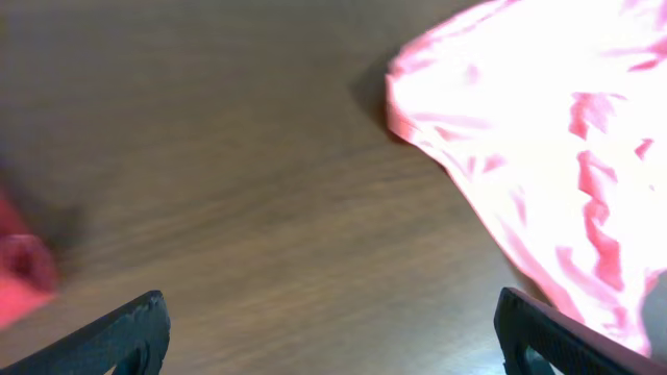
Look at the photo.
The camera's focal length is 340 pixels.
How far ahead along the tool axis is the pink fabric at (526, 86) from the TCP? In cm, please. Roughly is fine. Return JSON. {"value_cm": 36}
Relative to the hand, does the pink fabric at (526, 86) fall on the left or right? Return JSON. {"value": "right"}
